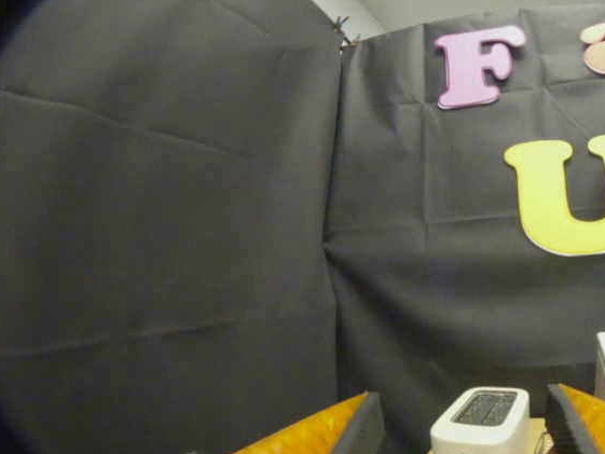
[request] Depth estimate for the white toaster at 480,441, please. In cm, please. Just the number.
[reply] 34.3
[request] The point at 432,13 farther than the point at 508,332 by in cm? Just the number.
[reply] 144.5
[request] Estimate, in the real 3D scene, the distance from the white toaster at 480,441 to the point at 256,265. In cm, please. Just the number.
[reply] 56.4
[request] From where the camera is, is the point at 418,435 the more distant one compared to the point at 588,208? (Y/N)
[reply] Y
[request] Can you measure the point at 415,220 to the point at 432,13 in cm? Just the number.
[reply] 230.5
[request] Which sits closer to the camera, the point at 283,108 or the point at 256,265, in this frame?
[reply] point at 256,265
[request] Find the real distance, not the image one, between the point at 588,208 and the point at 418,435. In cm, please. Just the number.
[reply] 78.8
[request] Give me the range from the camera to the point at 415,220. In cm, please. Just the number.
[reply] 79.0
